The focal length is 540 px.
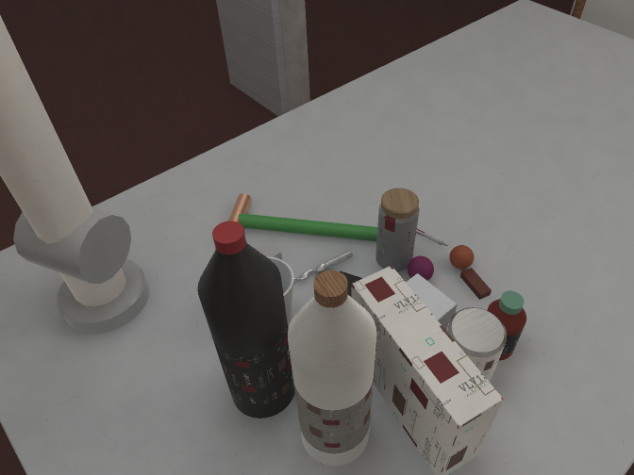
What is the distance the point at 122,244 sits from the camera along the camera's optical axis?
771 mm

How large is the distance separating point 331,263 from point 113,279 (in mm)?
330

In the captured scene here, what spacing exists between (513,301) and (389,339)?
0.193 meters

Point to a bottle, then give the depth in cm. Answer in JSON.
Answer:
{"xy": [247, 322], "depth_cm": 55.5}

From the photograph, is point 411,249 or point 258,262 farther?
point 411,249

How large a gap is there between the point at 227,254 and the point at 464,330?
0.324m

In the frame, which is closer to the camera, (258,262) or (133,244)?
(258,262)

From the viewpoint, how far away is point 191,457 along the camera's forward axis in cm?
68.5

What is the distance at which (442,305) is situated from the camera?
746 mm

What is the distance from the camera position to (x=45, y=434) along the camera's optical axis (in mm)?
716

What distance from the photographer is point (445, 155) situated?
3.550 ft

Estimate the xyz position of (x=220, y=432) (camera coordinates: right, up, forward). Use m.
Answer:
(-0.125, -0.253, 0.705)

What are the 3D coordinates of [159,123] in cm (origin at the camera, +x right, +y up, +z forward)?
(-63.9, 46.5, 224.0)

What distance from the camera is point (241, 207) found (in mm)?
959

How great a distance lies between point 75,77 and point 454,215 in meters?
2.160

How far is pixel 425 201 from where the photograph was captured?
990 millimetres

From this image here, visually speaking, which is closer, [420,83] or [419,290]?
[419,290]

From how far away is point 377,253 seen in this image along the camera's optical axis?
869 mm

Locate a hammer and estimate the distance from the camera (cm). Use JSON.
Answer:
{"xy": [297, 223], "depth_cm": 92.7}

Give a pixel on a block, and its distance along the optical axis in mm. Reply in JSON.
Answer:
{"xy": [475, 283], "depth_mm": 838}
